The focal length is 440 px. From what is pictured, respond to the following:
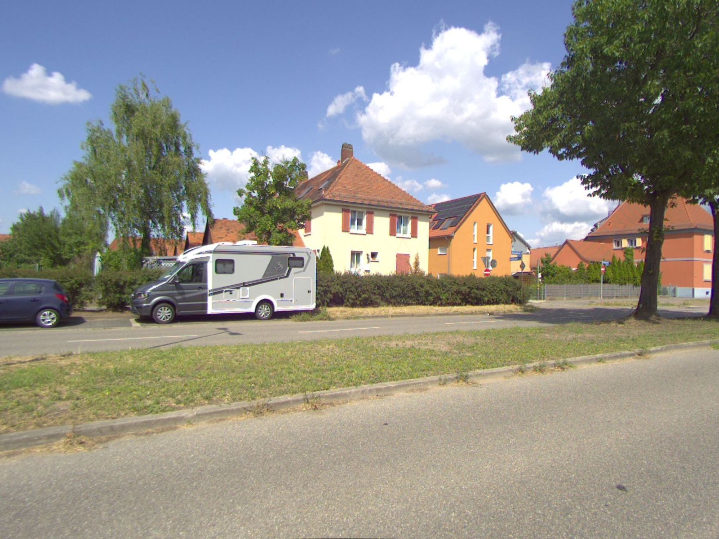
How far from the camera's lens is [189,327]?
42.5 ft

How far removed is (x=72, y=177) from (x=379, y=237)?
63.0 feet

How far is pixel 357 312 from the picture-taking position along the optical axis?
18779mm

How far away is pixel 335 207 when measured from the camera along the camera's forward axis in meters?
29.5

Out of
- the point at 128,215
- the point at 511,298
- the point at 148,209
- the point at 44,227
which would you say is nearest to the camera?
the point at 128,215

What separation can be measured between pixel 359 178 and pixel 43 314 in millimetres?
22473

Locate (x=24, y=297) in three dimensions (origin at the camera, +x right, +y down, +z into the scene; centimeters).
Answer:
(-1025, 81, 1322)

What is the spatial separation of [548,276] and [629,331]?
2620cm

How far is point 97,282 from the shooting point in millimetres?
16497

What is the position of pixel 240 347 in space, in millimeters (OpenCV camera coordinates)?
(-2077, 1301, 7635)

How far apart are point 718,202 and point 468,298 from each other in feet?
39.9

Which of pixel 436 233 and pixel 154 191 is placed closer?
pixel 154 191

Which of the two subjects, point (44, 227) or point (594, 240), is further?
point (594, 240)

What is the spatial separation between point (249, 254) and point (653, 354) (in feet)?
42.4

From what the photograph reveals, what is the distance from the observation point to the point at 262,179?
20.7m

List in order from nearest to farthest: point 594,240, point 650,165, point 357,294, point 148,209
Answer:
1. point 650,165
2. point 357,294
3. point 148,209
4. point 594,240

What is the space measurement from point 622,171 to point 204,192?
954 inches

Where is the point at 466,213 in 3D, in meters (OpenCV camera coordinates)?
(12.00, -6.02, 50.14)

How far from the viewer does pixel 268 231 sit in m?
19.6

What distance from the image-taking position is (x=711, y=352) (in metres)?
9.05

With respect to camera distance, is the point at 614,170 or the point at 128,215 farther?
the point at 128,215

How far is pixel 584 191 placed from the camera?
15309mm

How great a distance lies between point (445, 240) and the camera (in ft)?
162
